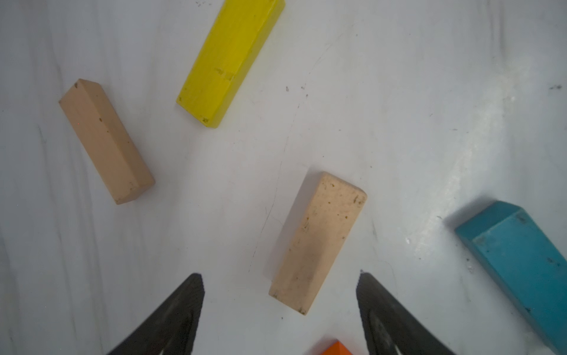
For a straight-on approach to the yellow block at column 247, row 19, shift the end effector 2.0 cm left and 11.1 cm up.
Depth aside, aligning with the beige block at column 333, row 210 needs a move of 3.3 cm right and 1.4 cm up.
To line the gripper up with the teal-blue wooden block at column 500, row 234, it needs to move 11.7 cm right.
The approach depth from the fingertips to the beige block at column 333, row 210 is about 3.8 cm.
